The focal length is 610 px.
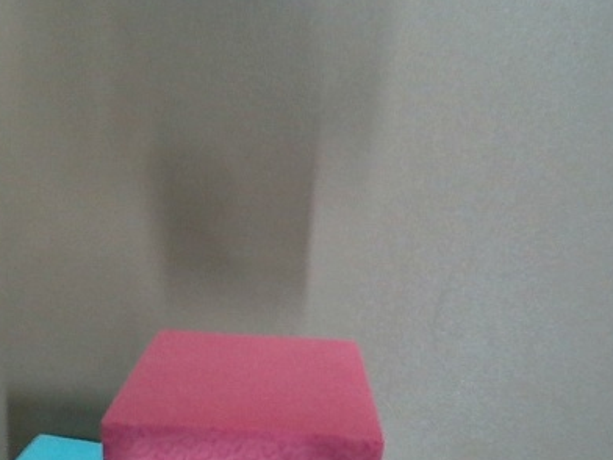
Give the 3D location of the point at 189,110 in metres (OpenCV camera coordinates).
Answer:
(-0.049, -0.050, 0.260)

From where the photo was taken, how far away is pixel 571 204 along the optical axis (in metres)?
0.254

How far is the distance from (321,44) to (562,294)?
0.476 ft

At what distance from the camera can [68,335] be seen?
281mm

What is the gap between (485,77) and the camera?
0.816ft

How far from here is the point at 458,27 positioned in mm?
247

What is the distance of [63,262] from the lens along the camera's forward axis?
27.6cm

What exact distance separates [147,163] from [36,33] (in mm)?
71

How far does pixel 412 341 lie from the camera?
26.9cm

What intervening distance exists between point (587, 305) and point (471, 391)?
0.062 meters

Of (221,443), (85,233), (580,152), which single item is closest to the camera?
(221,443)

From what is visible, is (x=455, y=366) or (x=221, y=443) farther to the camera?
(x=455, y=366)

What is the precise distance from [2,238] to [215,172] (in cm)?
10.7

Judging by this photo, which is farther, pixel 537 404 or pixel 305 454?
pixel 537 404

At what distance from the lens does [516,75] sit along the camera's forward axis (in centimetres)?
24.8

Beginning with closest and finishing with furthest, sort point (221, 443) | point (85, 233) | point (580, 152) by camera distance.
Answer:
point (221, 443) → point (580, 152) → point (85, 233)

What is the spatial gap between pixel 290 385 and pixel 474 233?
143 millimetres

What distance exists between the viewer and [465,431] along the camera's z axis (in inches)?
10.78

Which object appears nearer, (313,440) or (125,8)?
(313,440)

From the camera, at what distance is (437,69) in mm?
250

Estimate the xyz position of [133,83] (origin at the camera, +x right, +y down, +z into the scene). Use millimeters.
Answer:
(-73, -62, 260)

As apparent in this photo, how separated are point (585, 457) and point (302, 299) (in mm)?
148

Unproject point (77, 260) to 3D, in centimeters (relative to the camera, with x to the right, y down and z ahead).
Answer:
(-10.6, 1.4, 27.5)
